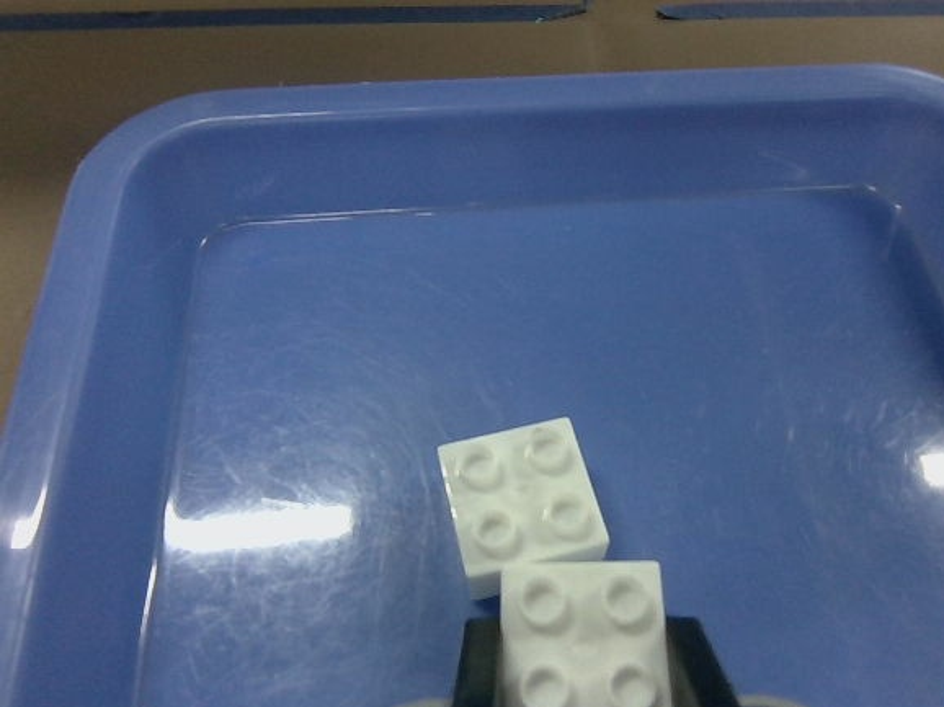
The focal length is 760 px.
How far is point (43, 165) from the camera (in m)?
0.246
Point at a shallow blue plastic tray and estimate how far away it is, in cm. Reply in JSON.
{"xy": [768, 278], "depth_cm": 22.9}
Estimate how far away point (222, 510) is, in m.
0.187
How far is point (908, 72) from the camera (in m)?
0.232
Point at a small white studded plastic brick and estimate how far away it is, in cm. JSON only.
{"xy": [520, 493], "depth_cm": 17.0}
